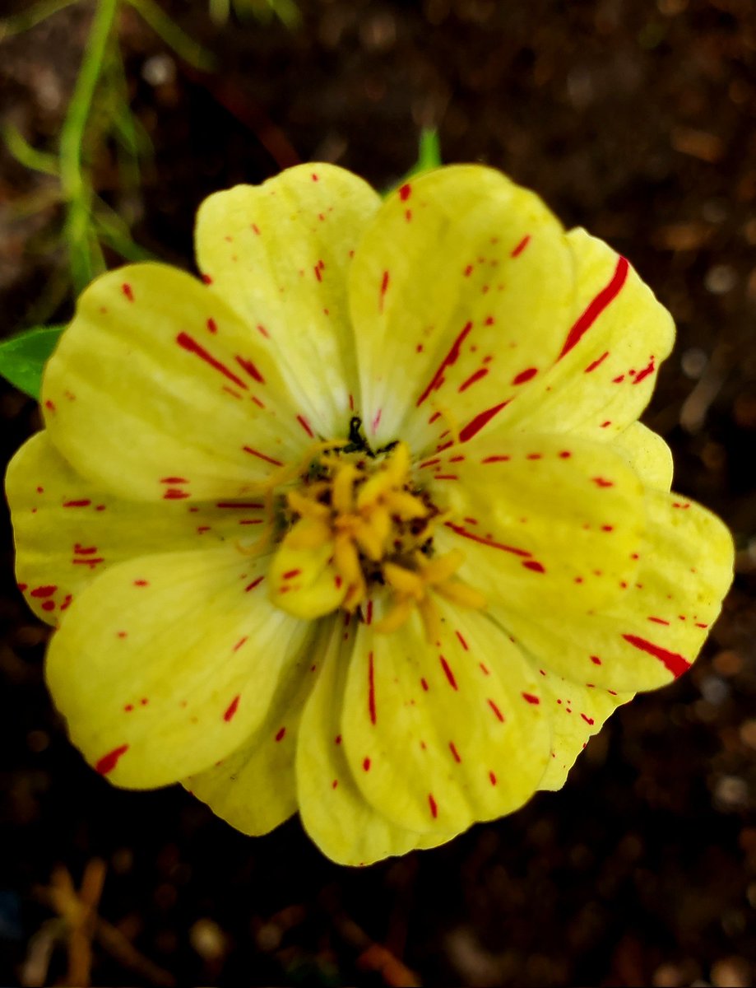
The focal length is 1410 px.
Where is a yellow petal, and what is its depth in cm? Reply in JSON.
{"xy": [456, 301], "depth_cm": 11.9}
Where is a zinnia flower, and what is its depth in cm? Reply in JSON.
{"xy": [362, 510], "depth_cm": 11.9}
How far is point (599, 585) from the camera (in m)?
0.117
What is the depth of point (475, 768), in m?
0.123
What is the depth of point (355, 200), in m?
0.126
